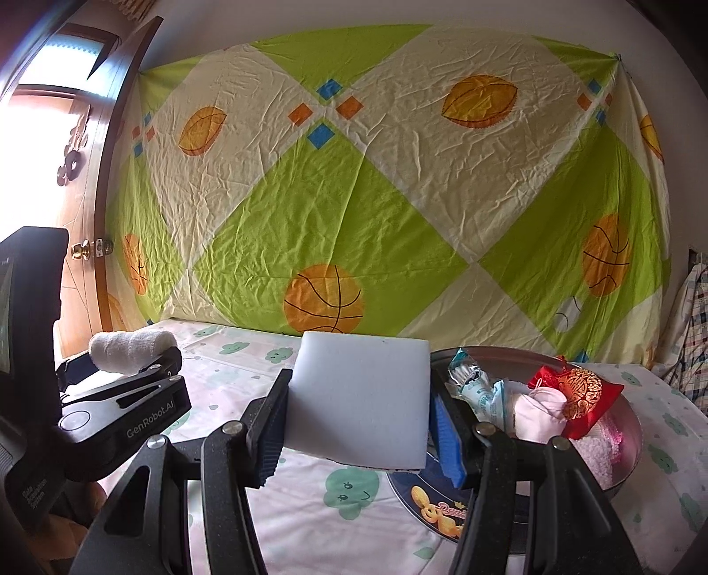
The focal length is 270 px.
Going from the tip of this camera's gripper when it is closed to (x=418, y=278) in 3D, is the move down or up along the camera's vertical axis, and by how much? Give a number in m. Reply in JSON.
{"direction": "up", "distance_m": 0.079}

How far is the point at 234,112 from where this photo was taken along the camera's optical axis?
40.9 centimetres

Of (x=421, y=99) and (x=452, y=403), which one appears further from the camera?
(x=421, y=99)

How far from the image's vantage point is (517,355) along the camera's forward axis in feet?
1.049

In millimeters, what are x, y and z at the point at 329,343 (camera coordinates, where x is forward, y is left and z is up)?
(115, 12, -17)

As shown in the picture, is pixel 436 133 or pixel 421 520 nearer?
pixel 421 520

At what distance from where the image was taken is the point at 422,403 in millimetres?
96

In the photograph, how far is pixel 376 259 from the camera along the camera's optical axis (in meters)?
0.429

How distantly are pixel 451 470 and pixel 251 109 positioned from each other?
0.597 m

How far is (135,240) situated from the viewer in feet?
1.736

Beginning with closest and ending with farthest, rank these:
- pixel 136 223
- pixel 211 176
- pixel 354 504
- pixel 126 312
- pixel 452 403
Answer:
pixel 452 403 → pixel 354 504 → pixel 211 176 → pixel 136 223 → pixel 126 312

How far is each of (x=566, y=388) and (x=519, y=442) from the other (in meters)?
0.218

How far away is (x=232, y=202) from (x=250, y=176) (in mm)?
62

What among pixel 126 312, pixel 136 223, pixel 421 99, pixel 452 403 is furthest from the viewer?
pixel 126 312

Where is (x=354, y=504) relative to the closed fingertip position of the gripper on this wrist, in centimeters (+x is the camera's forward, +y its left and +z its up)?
(4.2, 0.3, -12.0)

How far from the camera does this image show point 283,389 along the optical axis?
101 mm

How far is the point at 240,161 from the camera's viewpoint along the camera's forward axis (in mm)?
431

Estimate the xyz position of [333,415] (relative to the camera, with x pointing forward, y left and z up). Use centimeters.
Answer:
(9.6, 0.9, -4.2)

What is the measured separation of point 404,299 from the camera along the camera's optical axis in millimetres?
448

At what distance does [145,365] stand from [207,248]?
1.353ft

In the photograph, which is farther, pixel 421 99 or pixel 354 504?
pixel 421 99

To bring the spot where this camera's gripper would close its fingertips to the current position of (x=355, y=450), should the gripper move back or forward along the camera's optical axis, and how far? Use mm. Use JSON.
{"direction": "back", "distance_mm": 41}

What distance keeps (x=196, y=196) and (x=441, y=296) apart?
0.525 meters

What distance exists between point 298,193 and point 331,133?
4.71 inches

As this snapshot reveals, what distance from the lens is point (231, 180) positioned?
44.3cm

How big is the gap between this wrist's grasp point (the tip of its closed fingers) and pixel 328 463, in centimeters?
14.2

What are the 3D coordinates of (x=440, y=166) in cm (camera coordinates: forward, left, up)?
(37.2, -13.0, 21.5)
